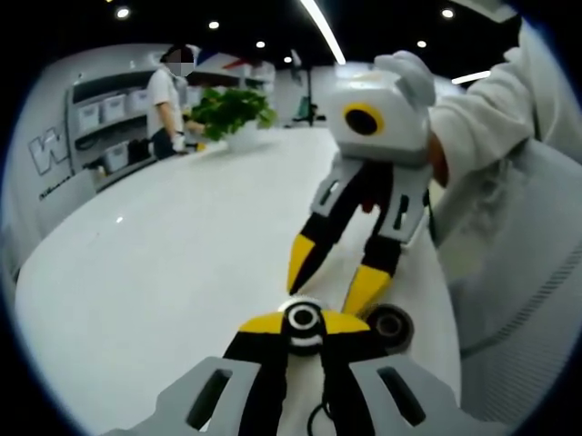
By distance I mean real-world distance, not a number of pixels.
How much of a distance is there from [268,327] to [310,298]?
54 millimetres

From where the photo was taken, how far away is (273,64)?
3.37 metres

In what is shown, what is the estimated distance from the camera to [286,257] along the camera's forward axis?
0.674 ft

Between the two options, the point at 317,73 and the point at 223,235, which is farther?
the point at 317,73

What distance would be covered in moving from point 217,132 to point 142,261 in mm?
633

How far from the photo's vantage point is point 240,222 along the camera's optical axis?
271 millimetres

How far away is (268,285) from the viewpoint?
0.17 metres

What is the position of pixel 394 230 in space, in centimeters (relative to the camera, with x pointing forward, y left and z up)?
(11.9, -6.5, -0.5)

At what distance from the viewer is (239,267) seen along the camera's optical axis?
0.636 ft

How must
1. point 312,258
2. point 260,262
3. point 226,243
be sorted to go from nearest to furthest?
point 312,258 → point 260,262 → point 226,243

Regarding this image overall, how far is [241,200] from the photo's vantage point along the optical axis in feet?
1.10

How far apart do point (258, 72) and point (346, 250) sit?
4171 mm

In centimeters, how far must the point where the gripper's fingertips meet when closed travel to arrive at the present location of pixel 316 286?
5.6

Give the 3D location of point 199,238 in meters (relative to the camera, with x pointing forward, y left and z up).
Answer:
(0.240, 0.134, -0.022)

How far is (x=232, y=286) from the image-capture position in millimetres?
171

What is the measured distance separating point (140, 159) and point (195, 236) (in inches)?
86.34

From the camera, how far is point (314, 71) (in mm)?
3774

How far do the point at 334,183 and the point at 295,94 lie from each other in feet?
16.22

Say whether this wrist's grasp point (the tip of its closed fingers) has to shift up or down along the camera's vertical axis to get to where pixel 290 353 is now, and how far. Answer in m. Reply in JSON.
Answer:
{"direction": "down", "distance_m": 0.035}

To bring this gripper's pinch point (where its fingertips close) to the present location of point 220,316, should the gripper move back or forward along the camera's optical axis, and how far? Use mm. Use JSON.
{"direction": "forward", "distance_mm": 27}

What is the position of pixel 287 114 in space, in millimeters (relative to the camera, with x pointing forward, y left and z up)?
(4301, 243, 2691)

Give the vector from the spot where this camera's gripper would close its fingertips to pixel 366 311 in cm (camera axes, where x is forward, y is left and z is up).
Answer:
(1.4, -4.9, -0.9)

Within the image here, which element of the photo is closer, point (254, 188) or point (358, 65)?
point (254, 188)

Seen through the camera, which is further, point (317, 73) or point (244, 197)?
point (317, 73)

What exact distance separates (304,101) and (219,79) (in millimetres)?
1718

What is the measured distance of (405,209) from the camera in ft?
0.42

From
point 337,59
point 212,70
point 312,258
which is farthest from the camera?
point 337,59
